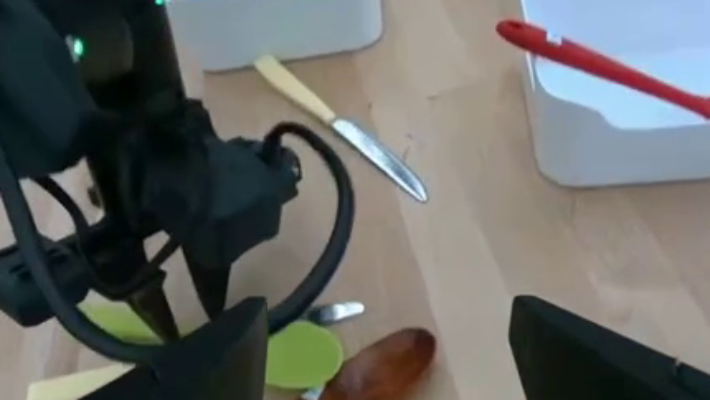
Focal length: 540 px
> I'm trying to figure out if the point at [372, 149] or the point at [681, 329] is closer to the camera. Which?
[A] the point at [372, 149] [B] the point at [681, 329]
B
> Camera-to-point at [570, 128] range?
[A] 188 mm [B] 112 mm [C] 317 mm [D] 535 mm
C
> how much further back is the point at [654, 0] compared to the point at [0, 265]
[A] 244 mm [B] 152 mm [C] 95 mm
B
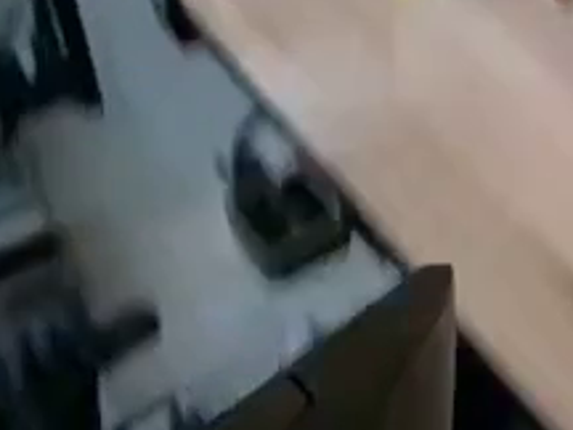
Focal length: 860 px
> I'm trying to figure out if the point at [502, 200] or the point at [248, 407] is closer to the camera. Which?
[A] the point at [248, 407] [B] the point at [502, 200]
A
> Camera-to-point at [571, 176] range?
[A] 265 mm [B] 129 mm [C] 542 mm [D] 1112 mm
A
> how much further back is the point at [70, 75] compared to the point at [189, 17]
[A] 166 mm [B] 319 mm
B
